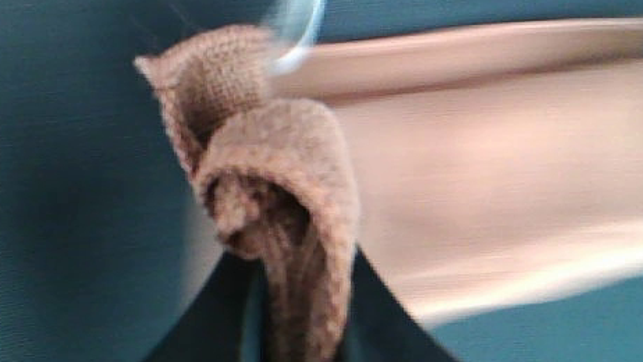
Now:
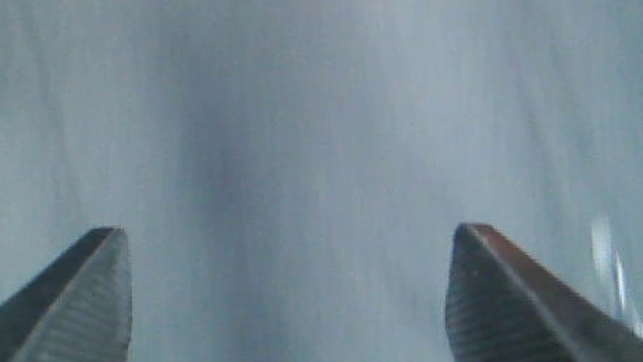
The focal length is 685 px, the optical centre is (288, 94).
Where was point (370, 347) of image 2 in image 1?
out of view
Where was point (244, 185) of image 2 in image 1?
out of view
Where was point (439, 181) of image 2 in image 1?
out of view
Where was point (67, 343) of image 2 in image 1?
on the gripper
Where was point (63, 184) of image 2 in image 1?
out of view
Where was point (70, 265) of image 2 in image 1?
on the gripper
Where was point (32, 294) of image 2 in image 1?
on the gripper
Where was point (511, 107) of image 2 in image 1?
out of view
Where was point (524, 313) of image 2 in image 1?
on the gripper
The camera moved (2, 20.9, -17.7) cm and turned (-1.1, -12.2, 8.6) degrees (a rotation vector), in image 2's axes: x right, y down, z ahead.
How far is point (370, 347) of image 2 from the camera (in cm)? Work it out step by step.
In image 1: out of view, so can't triangulate
Depth by eye ≈ 41.1 cm
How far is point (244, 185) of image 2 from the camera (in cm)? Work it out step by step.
In image 1: out of view, so can't triangulate
Depth by eye ≈ 40.9 cm
